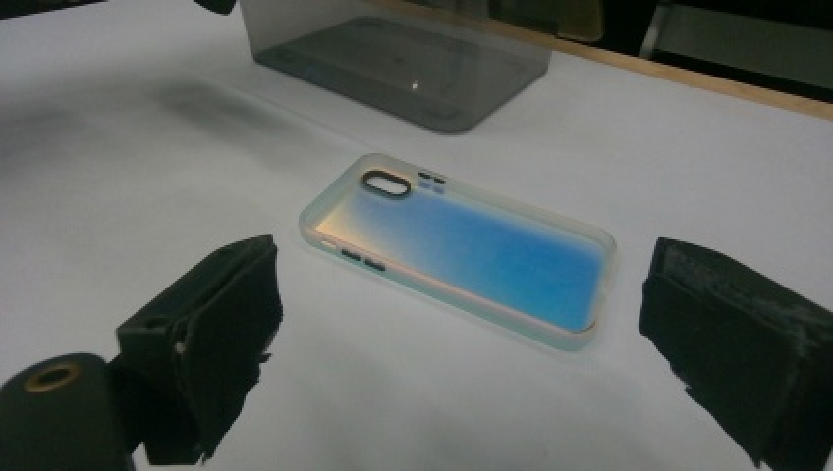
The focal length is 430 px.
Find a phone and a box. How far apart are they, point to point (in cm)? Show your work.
Phone: at (496, 256), depth ≈ 21.0 cm
Box: at (421, 59), depth ≈ 26.8 cm
Gap in the image plane ≈ 12.6 cm
Depth gap = 26.8 − 21.0 = 5.8 cm
Distance = √(gap in the image plane² + depth gap²) = √(12.6² + 5.8²) = 13.9 cm
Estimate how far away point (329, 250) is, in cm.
21.1
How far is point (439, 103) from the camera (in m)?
0.279
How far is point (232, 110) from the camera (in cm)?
31.3
